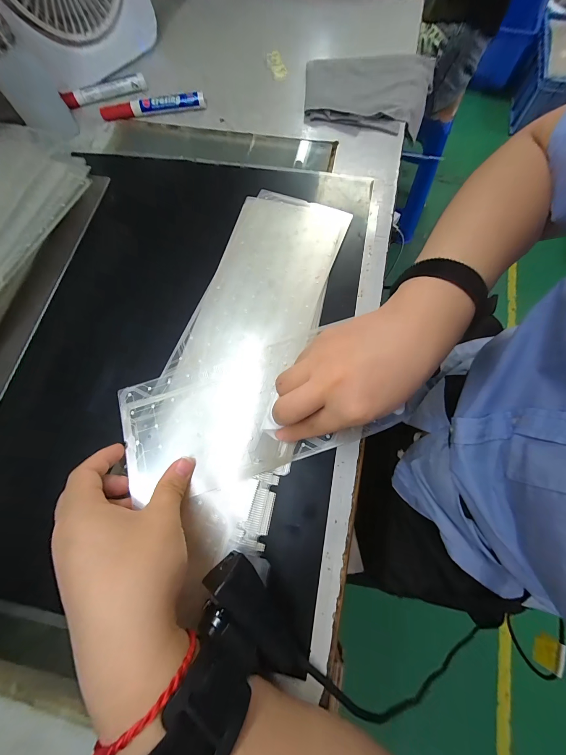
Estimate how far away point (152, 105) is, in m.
0.371
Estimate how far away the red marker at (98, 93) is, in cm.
39.1
